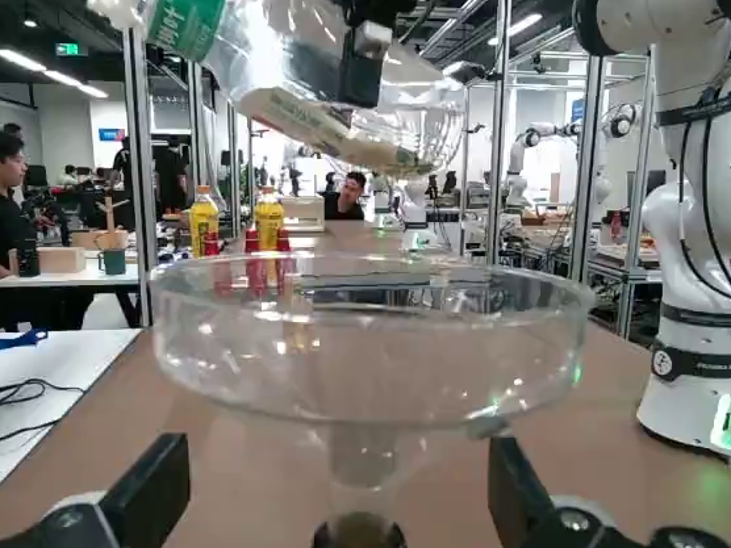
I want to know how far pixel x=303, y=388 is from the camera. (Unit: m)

0.108 metres

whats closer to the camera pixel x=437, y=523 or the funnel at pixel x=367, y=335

The funnel at pixel x=367, y=335

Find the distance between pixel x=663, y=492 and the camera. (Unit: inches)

25.6 inches

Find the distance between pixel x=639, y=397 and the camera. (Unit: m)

0.928 metres

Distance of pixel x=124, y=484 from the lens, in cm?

11.2 centimetres

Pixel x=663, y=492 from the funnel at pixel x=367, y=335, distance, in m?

0.719 metres

